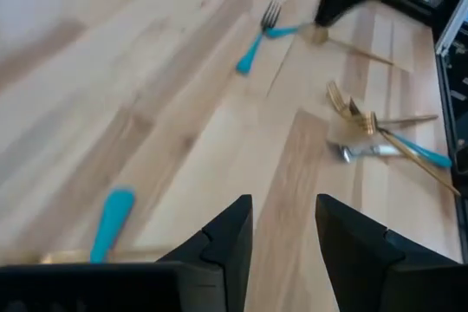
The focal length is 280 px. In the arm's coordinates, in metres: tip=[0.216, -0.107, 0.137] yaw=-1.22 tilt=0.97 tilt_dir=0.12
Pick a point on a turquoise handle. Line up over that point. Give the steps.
Turquoise handle: at (120, 199)
Spot straight below the gripper: (214, 278)
Error right in the picture ≈ -0.085 m
Error up in the picture ≈ 0.056 m
Picture right, in the arm's axes = (cos(yaw), sin(yaw)) = (cos(-1.22), sin(-1.22)) = (0.344, -0.939)
Picture up, in the arm's axes = (-sin(yaw), cos(yaw)) = (0.939, 0.344)
Move = error right × picture right + error up × picture up = -0.085 × (0.344, -0.939) + 0.056 × (0.939, 0.344) = (0.023, 0.099) m
Goal = tip + move = (0.216, -0.107) + (0.023, 0.099) = (0.239, -0.008) m
Length of the move = √(0.023² + 0.099²) = 0.102 m
Lined up already (within 0.02 m)? 0.102 ≥ 0.02, so no
